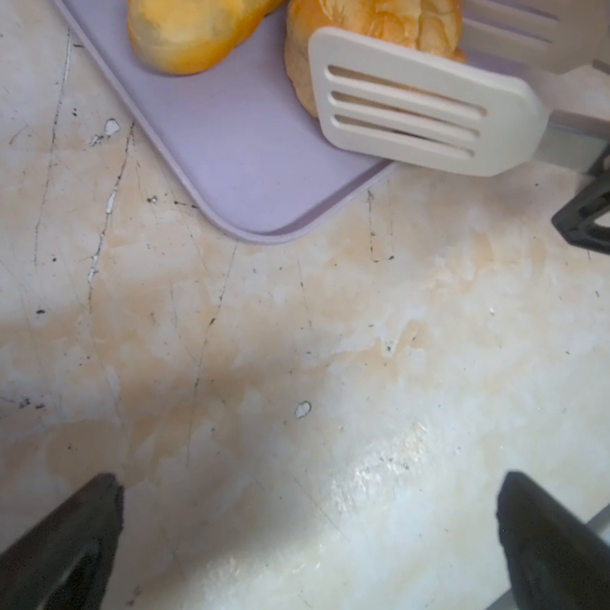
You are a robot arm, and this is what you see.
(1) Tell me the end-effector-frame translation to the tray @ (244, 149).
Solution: 2.8 centimeters left, then 5.6 centimeters up, then 12.7 centimeters forward
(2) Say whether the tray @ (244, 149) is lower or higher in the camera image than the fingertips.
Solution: higher
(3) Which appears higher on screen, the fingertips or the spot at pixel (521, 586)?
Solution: the fingertips
